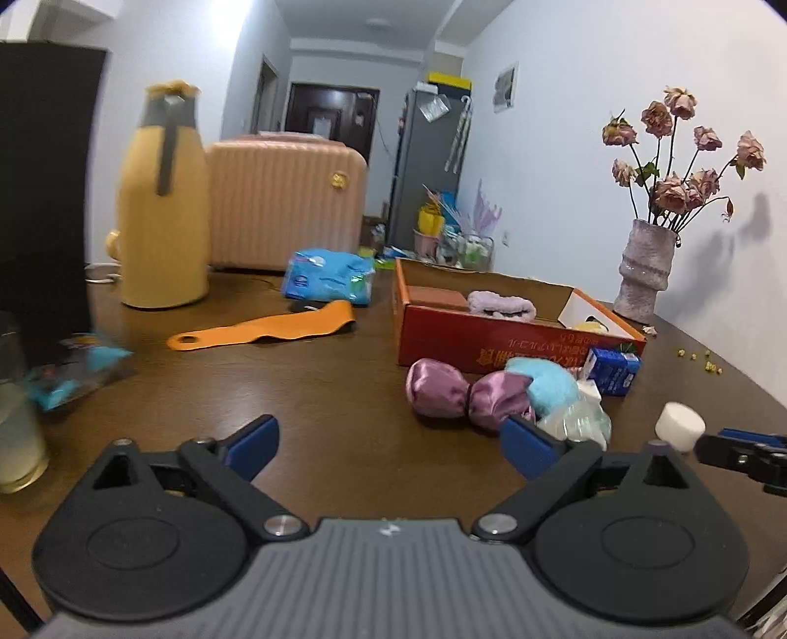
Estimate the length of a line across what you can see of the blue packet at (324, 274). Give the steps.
Actual span ~ 12.8 cm
Opposite edges: (286, 271), (372, 280)
Span in pixels = sqrt((372 - 286)**2 + (280 - 271)**2) = 86 px
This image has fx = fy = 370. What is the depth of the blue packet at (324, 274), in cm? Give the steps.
Depth = focal length * actual span / span in pixels = 370 * 12.8 / 86 = 55.1 cm
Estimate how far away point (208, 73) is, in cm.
201.5
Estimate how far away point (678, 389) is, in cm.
43.9
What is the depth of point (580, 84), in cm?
122.8
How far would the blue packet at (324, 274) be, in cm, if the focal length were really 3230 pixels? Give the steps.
Depth = focal length * actual span / span in pixels = 3230 * 12.8 / 86 = 480.7 cm
